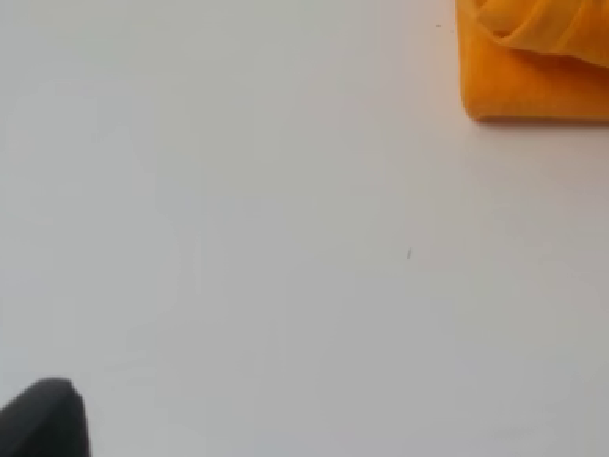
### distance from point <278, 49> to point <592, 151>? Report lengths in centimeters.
About 18.4 cm.

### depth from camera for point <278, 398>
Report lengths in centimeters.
About 41.4 cm.

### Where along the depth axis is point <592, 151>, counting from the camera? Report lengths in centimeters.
About 47.6 cm.

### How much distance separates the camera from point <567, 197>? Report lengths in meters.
About 0.460 m.

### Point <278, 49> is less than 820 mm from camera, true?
Yep.

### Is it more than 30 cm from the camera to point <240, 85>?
Yep.

